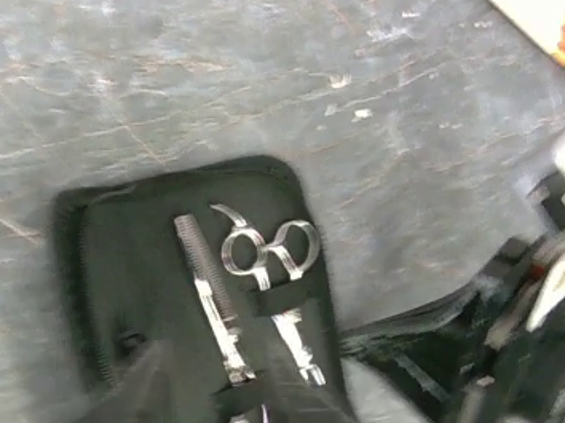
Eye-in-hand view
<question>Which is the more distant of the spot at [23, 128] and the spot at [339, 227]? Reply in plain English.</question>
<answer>The spot at [339, 227], it's more distant.</answer>
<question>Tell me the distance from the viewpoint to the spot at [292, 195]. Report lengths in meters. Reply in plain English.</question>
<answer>0.373 meters or so.</answer>
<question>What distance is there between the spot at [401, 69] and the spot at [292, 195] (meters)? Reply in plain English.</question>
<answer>Roughly 0.117 meters in a straight line.</answer>
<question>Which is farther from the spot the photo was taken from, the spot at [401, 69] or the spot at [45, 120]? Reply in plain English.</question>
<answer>The more distant is the spot at [401, 69].</answer>
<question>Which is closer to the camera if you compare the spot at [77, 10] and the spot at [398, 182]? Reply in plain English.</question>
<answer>The spot at [77, 10] is in front.</answer>
